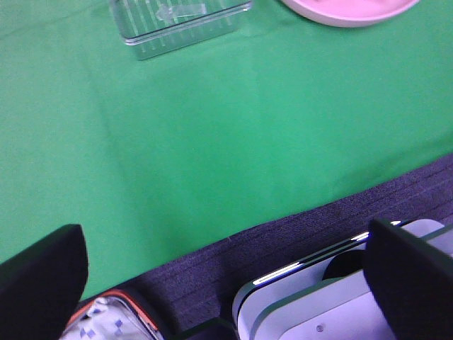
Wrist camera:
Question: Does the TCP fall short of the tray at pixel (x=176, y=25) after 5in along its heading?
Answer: yes

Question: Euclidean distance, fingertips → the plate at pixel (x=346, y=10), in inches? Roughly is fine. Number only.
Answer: 14

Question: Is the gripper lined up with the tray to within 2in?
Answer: no

